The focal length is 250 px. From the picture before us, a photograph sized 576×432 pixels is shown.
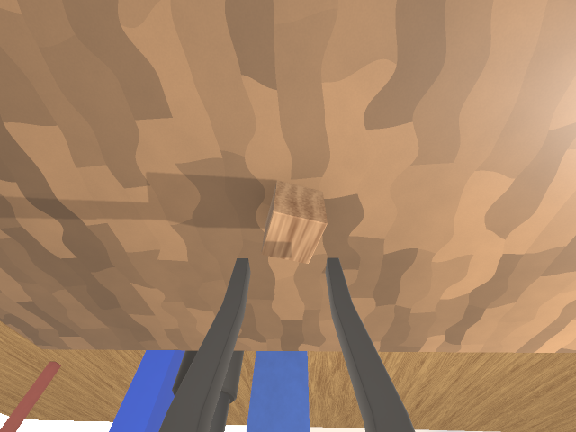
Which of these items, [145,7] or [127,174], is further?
[127,174]

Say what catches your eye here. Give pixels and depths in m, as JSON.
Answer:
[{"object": "block", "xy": [294, 222], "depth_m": 0.130}]

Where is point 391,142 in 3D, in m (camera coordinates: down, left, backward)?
(-0.040, -0.057, -0.135)

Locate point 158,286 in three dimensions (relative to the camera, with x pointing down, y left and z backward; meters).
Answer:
(0.064, 0.116, -0.223)

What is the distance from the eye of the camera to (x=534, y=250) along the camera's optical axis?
0.18m

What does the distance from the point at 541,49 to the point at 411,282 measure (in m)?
0.16

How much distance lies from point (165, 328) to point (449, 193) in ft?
0.97

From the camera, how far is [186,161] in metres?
0.14

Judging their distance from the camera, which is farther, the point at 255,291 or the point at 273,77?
the point at 255,291

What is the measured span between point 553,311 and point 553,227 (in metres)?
0.12

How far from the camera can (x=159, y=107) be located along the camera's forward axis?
0.13m

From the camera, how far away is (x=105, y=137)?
0.14 meters

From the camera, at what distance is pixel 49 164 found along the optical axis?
0.490 ft

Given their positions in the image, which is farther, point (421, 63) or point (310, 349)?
point (310, 349)

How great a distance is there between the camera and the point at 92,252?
0.20 m

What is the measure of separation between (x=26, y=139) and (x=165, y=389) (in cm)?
143.8

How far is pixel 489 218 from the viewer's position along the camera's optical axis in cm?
16.4

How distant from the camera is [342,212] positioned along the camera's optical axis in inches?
6.50
